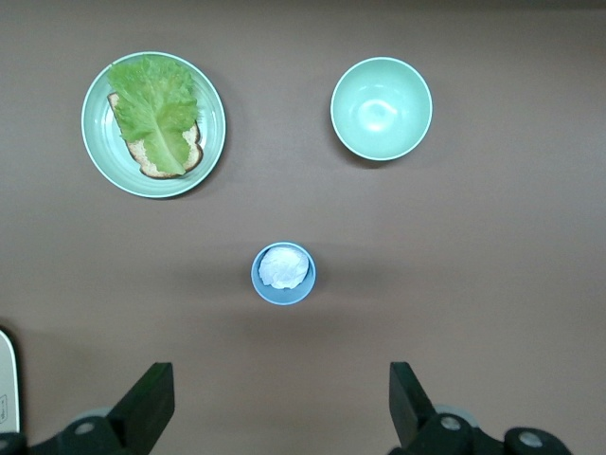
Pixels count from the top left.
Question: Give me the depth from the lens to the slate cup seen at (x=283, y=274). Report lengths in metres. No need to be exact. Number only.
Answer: 0.51

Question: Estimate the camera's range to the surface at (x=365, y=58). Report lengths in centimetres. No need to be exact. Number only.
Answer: 53

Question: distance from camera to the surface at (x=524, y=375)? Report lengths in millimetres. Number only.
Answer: 573

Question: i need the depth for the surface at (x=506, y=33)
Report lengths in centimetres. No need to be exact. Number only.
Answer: 53

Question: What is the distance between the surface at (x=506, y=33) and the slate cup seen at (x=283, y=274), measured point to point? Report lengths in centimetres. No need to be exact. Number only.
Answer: 47

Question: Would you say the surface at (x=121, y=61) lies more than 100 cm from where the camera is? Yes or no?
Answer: no

